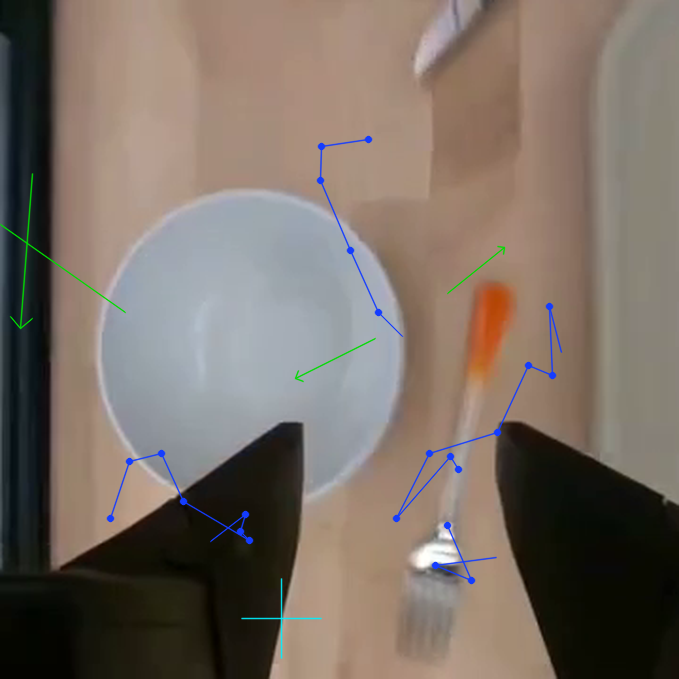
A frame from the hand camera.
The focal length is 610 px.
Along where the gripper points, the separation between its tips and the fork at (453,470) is 0.189 m.
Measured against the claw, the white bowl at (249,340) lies left.
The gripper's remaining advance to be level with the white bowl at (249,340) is 0.235 m.
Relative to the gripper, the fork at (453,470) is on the right.
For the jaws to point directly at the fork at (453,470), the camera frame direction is down.
